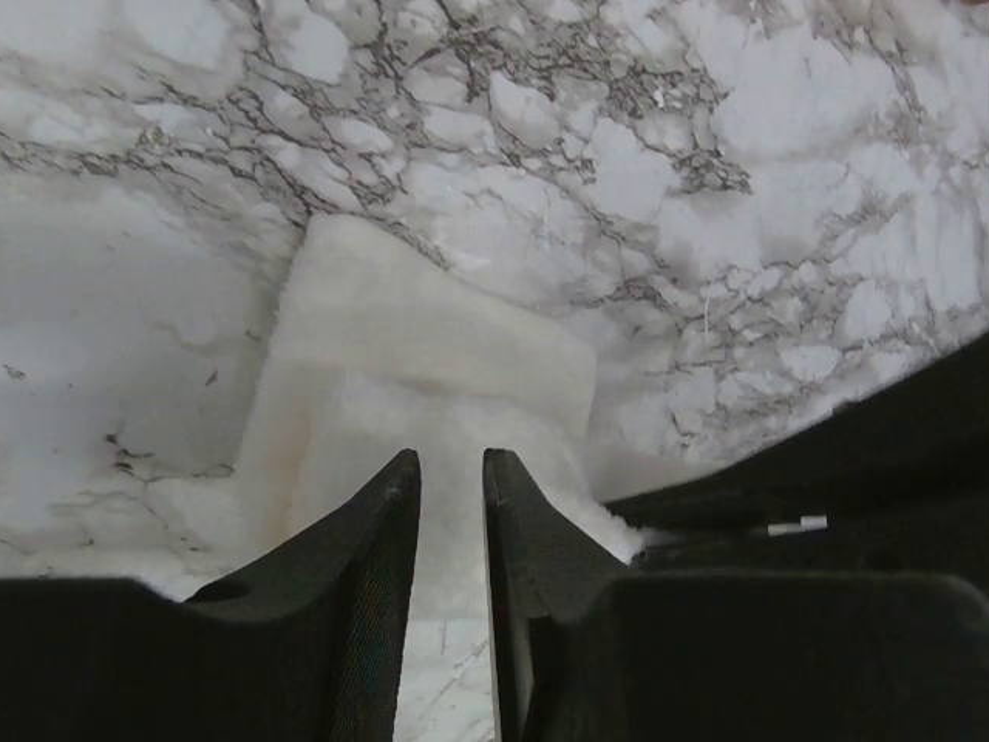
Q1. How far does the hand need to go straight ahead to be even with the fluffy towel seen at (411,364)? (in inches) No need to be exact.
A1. 3

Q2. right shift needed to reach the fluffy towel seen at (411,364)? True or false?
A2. False.

